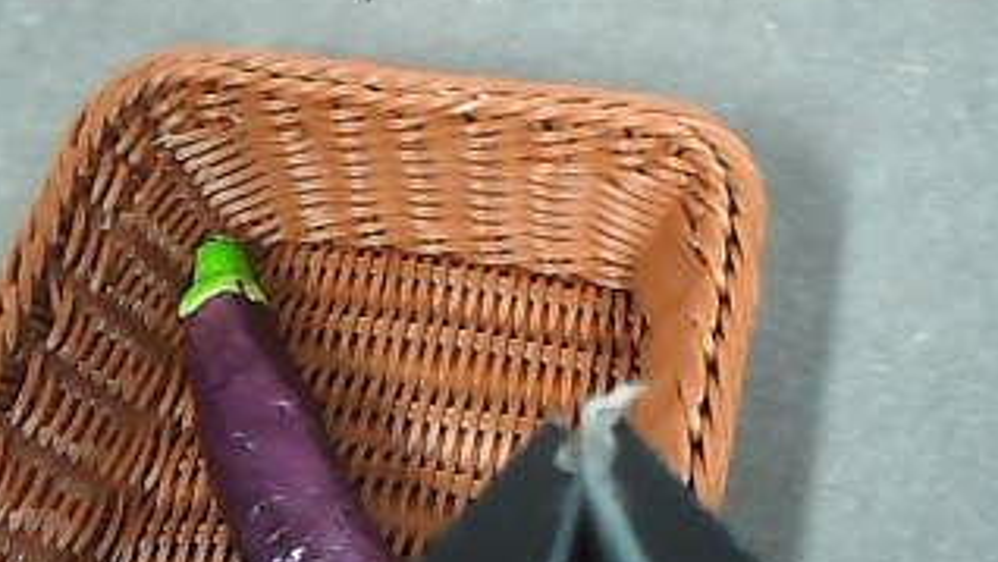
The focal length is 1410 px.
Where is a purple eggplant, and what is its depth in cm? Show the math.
Location: (309, 541)
Endpoints: (209, 470), (319, 417)
Size in pixels = √((319 − 209)² + (470 − 417)²) = 122 px
Physical size ≈ 3.1 cm
Depth = focal length × physical size ÷ size in pixels = 1410 × 3.1 ÷ 122 = 35.8 cm
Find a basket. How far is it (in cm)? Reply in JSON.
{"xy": [484, 249], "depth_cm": 41.5}
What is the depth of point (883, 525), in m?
0.38
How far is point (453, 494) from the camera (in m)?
0.39
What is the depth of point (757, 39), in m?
0.47
